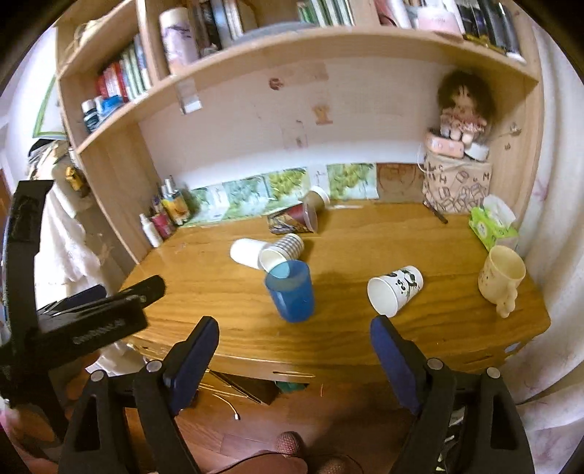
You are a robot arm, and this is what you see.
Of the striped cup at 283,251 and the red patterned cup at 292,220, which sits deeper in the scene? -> The red patterned cup.
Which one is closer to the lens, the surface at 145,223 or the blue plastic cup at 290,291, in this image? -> The blue plastic cup at 290,291.
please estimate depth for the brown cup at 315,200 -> 60.6cm.
